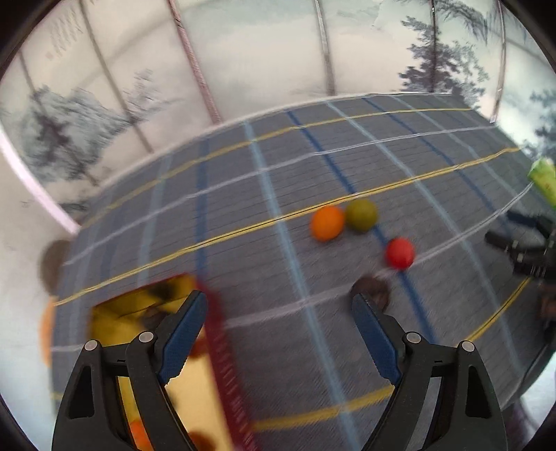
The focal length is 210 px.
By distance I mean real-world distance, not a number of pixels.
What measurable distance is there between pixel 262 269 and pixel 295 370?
10.9 centimetres

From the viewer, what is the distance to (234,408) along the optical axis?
12.3 centimetres

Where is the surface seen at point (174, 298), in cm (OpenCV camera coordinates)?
(-11.9, 7.2, 21.5)

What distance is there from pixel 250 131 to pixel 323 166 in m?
0.209

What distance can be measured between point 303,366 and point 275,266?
0.349ft

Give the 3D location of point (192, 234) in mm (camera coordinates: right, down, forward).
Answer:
(-118, -1, 275)

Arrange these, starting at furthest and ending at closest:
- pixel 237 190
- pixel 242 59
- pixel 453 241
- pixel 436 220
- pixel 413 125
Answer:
pixel 242 59
pixel 413 125
pixel 237 190
pixel 436 220
pixel 453 241

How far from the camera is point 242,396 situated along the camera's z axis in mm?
152

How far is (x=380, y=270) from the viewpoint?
0.645 feet

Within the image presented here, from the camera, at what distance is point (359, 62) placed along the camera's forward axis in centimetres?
59.2

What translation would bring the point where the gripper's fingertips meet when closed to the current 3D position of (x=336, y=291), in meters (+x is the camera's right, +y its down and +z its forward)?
(0.056, 0.019, 0.065)

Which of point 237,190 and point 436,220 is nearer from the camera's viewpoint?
point 436,220

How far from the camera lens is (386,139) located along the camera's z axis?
32.0 cm

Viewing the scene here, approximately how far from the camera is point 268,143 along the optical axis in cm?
37.0

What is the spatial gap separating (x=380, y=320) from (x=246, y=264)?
0.173 metres

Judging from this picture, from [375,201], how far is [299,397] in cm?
23.3

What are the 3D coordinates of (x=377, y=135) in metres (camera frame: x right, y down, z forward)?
(0.180, -0.184, 0.331)

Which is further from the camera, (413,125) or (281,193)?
(413,125)

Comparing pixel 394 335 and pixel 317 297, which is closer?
pixel 394 335

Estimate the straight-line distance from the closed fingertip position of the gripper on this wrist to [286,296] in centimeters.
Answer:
7.7

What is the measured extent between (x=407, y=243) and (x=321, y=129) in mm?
286

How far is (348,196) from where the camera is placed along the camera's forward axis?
0.259 m

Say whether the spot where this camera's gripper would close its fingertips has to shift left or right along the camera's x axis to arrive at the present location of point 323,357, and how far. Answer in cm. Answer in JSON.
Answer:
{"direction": "right", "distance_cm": 3.9}

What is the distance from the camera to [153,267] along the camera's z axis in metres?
0.257

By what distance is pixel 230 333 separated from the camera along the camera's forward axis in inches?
7.52

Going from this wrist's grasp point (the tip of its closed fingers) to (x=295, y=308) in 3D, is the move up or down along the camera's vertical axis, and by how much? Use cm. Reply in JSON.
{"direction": "down", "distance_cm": 3.4}

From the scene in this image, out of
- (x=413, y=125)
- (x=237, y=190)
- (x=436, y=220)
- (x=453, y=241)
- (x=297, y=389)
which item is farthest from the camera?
(x=413, y=125)
